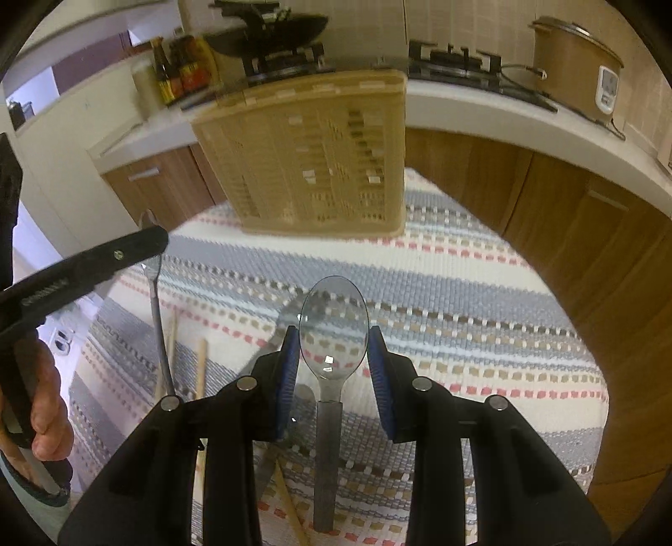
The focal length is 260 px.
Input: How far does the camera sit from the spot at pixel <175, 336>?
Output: approximately 218 mm
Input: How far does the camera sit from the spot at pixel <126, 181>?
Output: approximately 490 mm
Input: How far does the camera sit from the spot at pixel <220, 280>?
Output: approximately 251 mm
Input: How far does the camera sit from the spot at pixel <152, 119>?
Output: approximately 479 mm
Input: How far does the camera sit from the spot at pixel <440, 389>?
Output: approximately 73 mm
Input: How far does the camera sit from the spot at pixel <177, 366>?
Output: approximately 198 mm
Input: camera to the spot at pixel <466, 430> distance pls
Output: approximately 60 mm
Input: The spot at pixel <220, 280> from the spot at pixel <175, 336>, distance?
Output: approximately 76 mm
